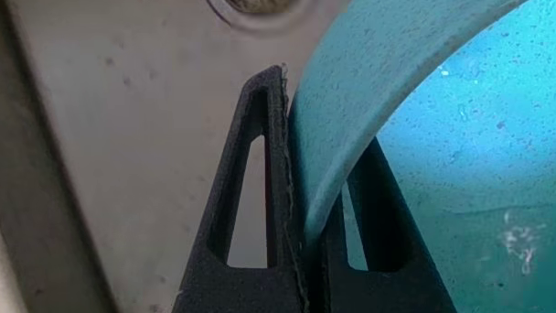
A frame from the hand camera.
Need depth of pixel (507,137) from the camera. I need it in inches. 6.3 inches
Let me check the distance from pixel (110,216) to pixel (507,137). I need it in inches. 16.9 inches
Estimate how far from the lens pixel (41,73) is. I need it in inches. 21.0 inches
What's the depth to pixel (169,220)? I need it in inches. 21.2 inches
